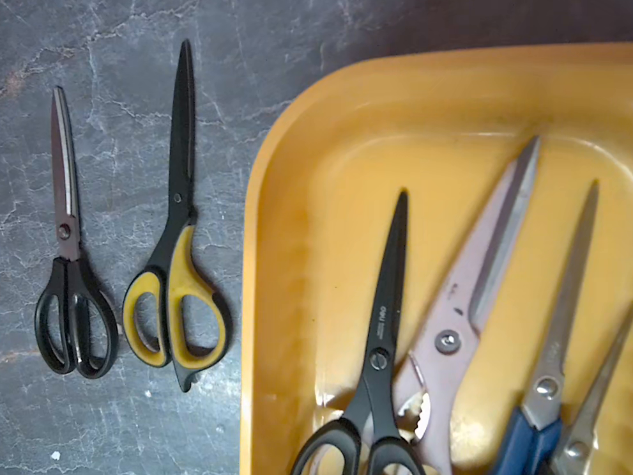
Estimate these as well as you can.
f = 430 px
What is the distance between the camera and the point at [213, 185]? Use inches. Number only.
9.4
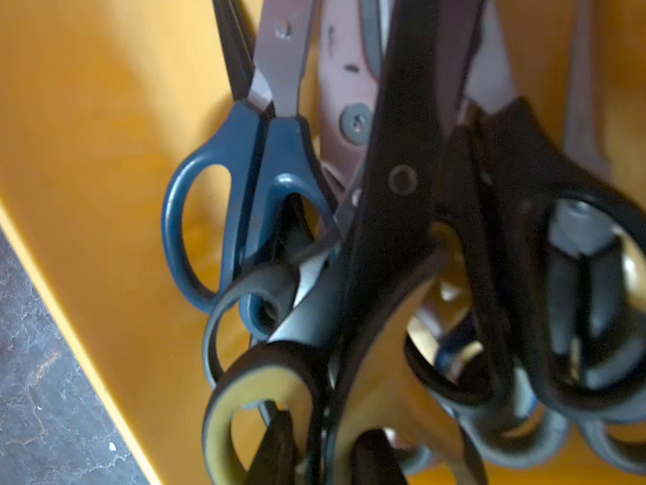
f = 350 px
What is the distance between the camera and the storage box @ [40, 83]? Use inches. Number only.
4.3
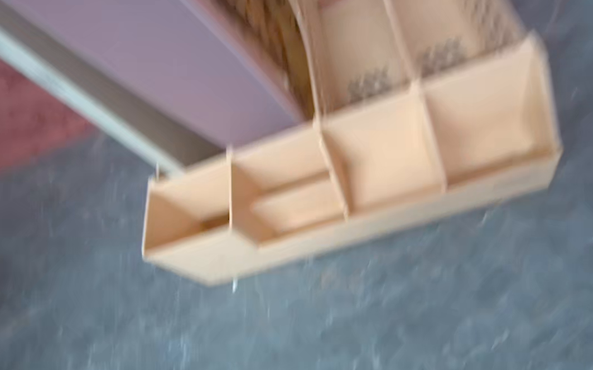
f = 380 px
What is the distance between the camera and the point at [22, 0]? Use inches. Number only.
8.5
